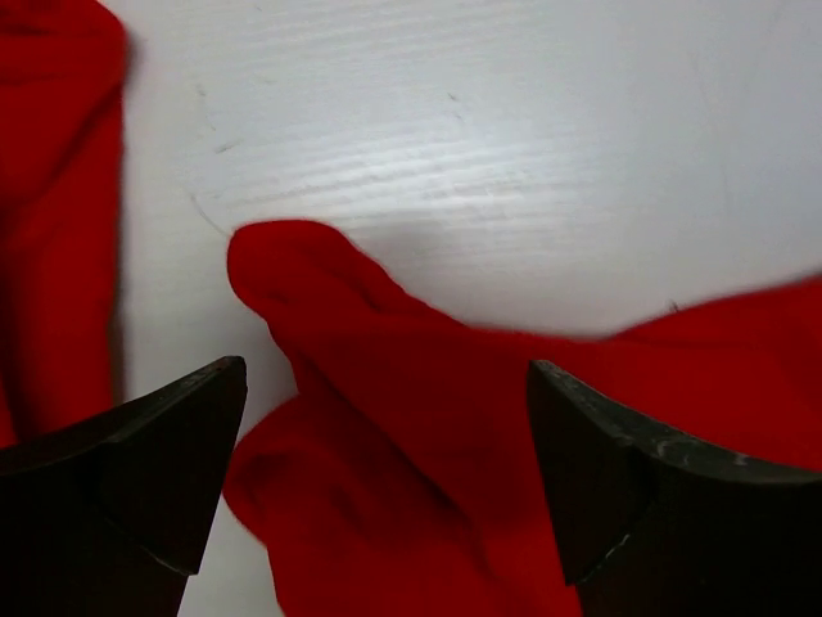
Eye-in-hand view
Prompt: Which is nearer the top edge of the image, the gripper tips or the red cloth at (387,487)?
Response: the gripper tips

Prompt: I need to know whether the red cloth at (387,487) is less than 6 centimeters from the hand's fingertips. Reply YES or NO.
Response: NO

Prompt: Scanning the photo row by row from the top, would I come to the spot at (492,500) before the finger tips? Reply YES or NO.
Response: NO

